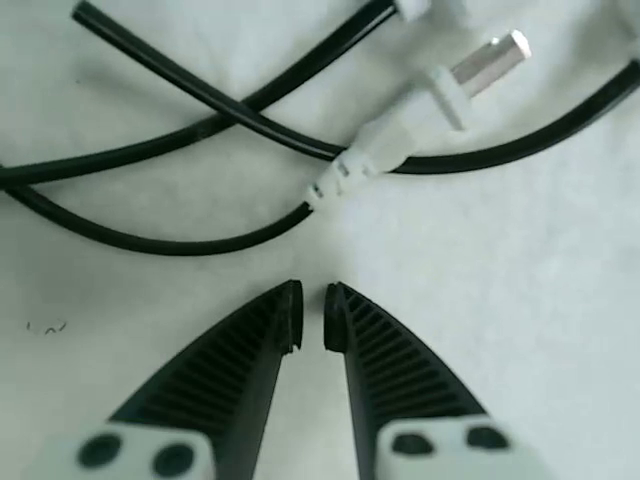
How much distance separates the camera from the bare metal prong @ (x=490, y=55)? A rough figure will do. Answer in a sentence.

The bare metal prong @ (x=490, y=55) sits 3 inches from the camera.

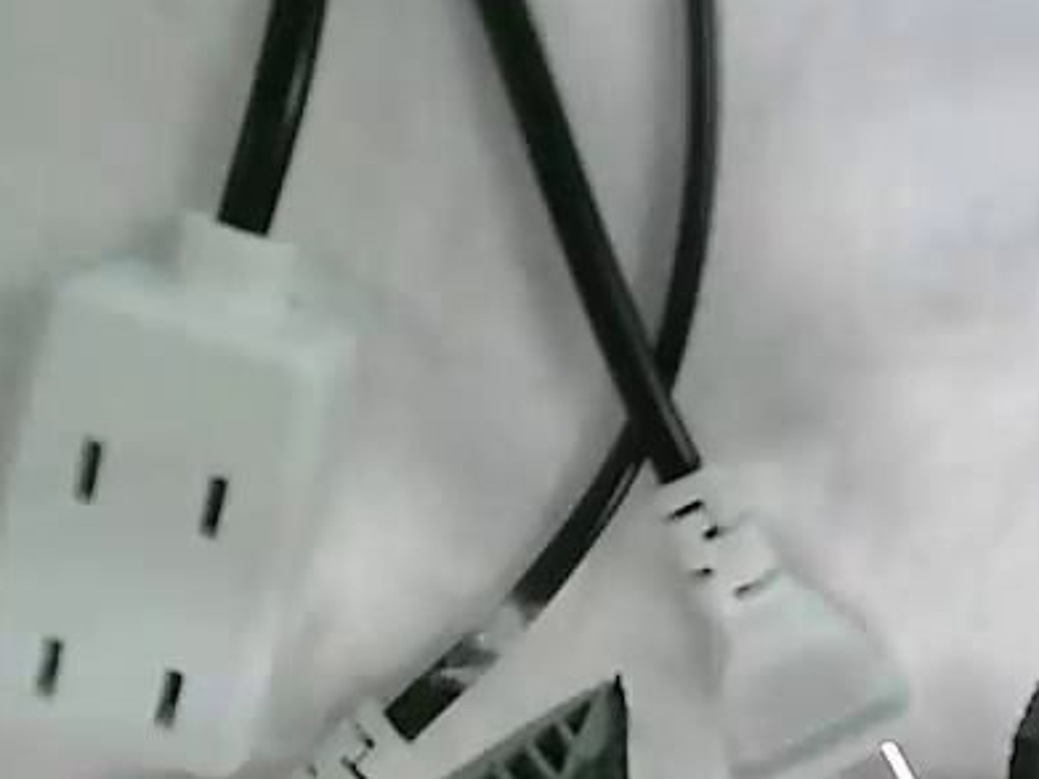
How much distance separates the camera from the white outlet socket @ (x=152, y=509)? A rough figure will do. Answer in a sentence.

The white outlet socket @ (x=152, y=509) sits 5 inches from the camera.

